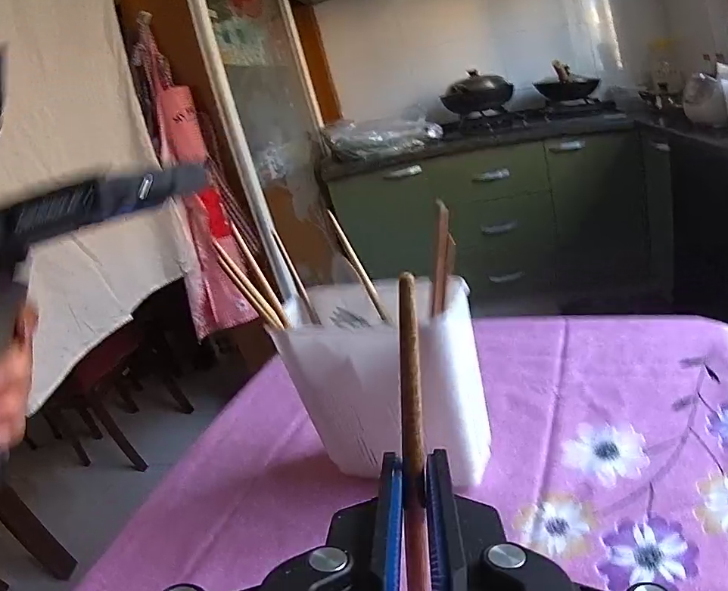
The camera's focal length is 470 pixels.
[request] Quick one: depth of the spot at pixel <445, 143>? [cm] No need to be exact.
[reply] 173 centimetres.
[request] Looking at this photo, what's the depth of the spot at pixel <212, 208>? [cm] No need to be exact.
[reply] 132 centimetres.
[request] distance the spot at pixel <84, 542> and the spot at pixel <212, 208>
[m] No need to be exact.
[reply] 1.33 metres.
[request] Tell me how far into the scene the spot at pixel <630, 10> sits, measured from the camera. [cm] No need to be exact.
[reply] 170 centimetres.
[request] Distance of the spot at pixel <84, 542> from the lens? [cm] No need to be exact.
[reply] 136 centimetres.
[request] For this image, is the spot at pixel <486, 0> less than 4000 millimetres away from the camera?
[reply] Yes.
